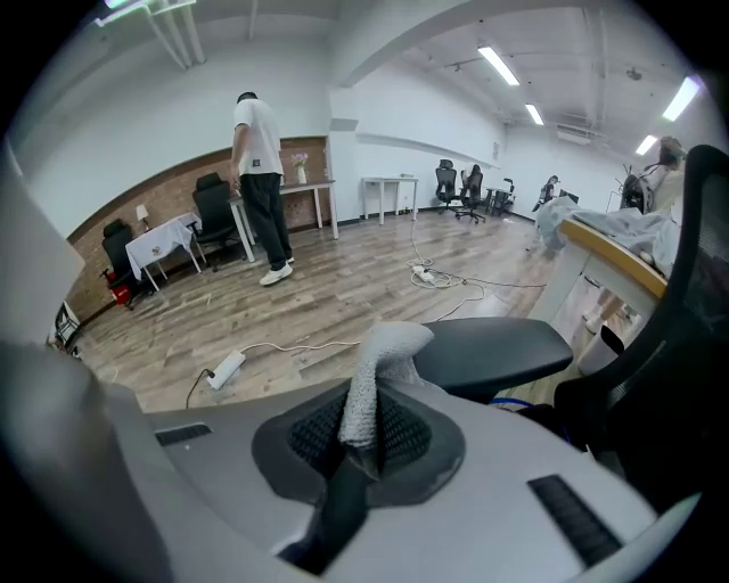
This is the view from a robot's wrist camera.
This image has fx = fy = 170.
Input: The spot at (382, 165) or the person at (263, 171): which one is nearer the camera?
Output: The person at (263, 171)
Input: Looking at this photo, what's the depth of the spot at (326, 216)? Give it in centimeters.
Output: About 266.8 centimeters
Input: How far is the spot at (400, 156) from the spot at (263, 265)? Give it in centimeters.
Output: About 296.9 centimeters
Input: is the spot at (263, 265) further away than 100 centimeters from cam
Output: Yep
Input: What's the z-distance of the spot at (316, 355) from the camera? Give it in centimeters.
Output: About 85.7 centimeters
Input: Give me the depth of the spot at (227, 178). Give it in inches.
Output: About 64.7 inches
